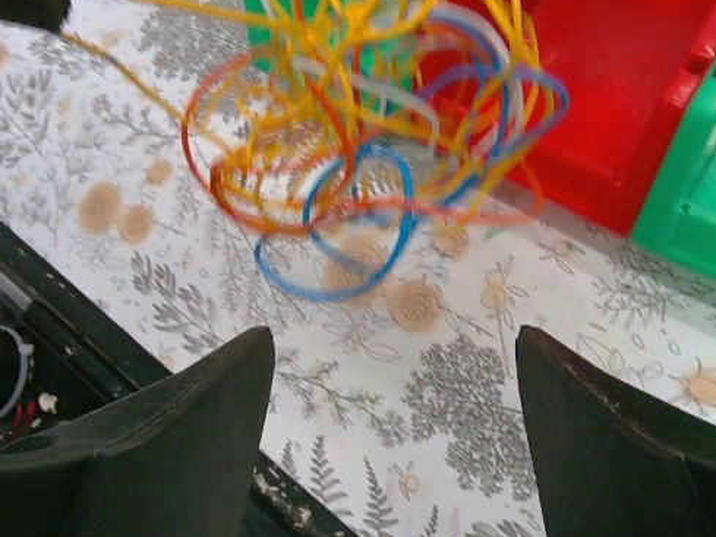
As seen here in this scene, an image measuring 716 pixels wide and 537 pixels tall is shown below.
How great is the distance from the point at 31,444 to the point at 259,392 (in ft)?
0.209

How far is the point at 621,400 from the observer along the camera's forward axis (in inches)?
3.64

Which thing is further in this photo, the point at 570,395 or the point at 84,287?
the point at 84,287

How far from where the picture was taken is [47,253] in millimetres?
438

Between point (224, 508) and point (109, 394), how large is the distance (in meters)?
0.307

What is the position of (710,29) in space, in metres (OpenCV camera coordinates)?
(0.128, -0.087, 0.198)

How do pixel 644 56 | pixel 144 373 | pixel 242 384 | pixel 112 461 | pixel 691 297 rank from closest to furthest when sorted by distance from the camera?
pixel 112 461, pixel 242 384, pixel 691 297, pixel 644 56, pixel 144 373

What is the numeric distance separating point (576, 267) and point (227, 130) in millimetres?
243

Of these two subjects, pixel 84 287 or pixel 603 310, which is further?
pixel 84 287

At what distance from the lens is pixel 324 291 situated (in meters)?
0.332

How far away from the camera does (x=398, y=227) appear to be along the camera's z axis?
1.047 feet

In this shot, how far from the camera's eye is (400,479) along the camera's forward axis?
11.37 inches

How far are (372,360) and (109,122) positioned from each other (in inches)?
11.21

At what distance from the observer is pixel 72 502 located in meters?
0.063

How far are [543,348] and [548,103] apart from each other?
0.201 metres

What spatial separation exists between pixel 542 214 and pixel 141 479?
9.83 inches

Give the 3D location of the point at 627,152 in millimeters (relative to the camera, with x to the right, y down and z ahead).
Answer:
(133, -57, 274)

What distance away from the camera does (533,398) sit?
134 millimetres

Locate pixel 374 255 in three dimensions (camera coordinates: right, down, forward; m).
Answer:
(0.009, -0.007, 0.323)

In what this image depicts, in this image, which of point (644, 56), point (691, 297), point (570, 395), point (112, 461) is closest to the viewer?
point (112, 461)

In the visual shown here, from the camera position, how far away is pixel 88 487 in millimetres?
65

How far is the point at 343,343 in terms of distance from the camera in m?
0.319

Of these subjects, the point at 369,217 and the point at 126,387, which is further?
the point at 126,387
